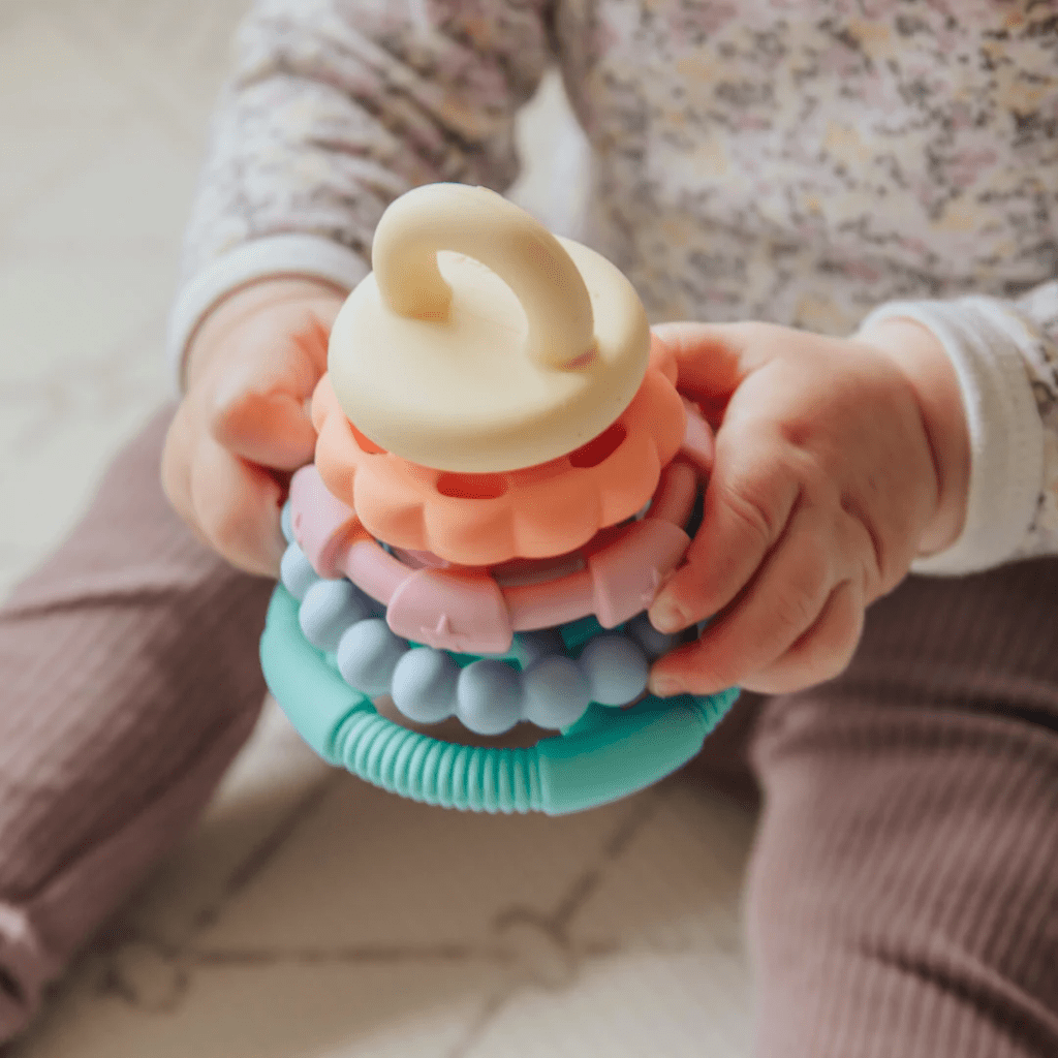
The teal ring located at (480, 770) closer than 80 centimeters to the lens?
Yes
What's the distance from my viewpoint to the surface at (786, 463), in cm? Roughly is fine. Number only.
38
What depth would a depth sensor at the camera report for the pastel colored toy located at (490, 523), in cm? Roughly is fine. Number only.
34
Camera distance of the scalloped orange ring located at (509, 494), in cm? Roughly is fine. Number only.
34
how far past the surface at (403, 383) is the surface at (843, 846), depth-wise
In cm, please. Roughly is fine. Number only.
15
Using depth, how far is the scalloped orange ring located at (509, 494) from the cream top piece located at (484, 336), in cm? Roughly is fine. Number only.
3
The pink ring located at (505, 586) from the pastel colored toy located at (490, 523), distance, in cm? Roughly is fine. Number only.
2
